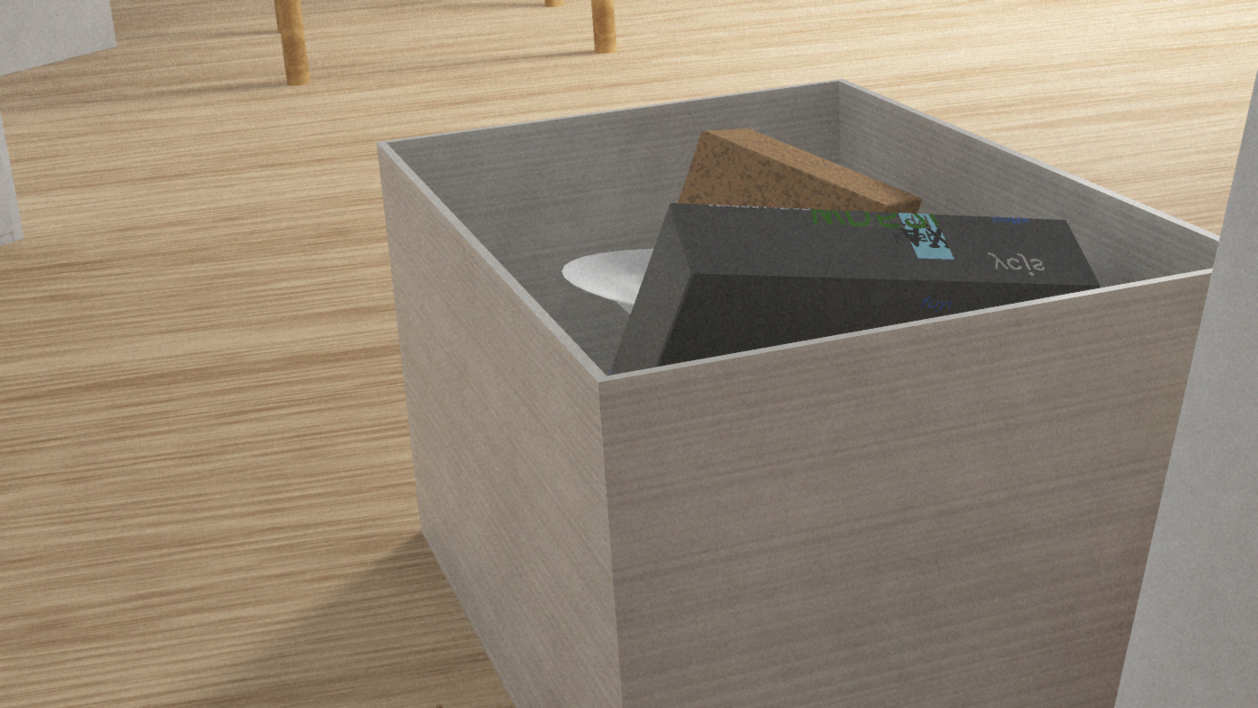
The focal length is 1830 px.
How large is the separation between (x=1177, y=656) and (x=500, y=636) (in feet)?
1.637

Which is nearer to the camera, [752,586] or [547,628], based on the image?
[752,586]

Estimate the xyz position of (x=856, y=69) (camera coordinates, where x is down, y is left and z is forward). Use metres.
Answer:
(-0.324, -0.259, 2.087)

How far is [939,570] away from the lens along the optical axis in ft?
2.171

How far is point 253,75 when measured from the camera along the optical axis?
2290mm

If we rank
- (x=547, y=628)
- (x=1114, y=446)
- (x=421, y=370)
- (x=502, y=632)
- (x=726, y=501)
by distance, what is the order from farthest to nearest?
(x=421, y=370)
(x=502, y=632)
(x=547, y=628)
(x=1114, y=446)
(x=726, y=501)

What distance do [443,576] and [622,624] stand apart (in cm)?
34.6

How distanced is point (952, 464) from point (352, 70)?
173.4 cm

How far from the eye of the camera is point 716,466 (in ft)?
2.032

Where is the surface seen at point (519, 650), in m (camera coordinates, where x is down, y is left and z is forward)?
(0.129, 0.048, 0.798)

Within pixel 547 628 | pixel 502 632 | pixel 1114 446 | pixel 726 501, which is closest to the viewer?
pixel 726 501

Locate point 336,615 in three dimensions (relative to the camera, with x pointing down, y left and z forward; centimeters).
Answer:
(13.2, 14.8, 92.5)

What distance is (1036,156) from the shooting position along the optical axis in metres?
1.677

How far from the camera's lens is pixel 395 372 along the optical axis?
125.2cm

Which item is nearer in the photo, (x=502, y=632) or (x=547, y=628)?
(x=547, y=628)

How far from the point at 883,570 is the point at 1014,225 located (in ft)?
0.553

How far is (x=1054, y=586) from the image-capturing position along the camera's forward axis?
0.681 m

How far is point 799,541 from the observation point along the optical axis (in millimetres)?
639

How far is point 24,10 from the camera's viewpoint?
138.7 centimetres

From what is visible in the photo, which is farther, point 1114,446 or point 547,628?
point 547,628

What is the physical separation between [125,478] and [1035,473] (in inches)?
25.04

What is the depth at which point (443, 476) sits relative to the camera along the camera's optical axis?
35.91 inches

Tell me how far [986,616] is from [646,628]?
13.3 cm
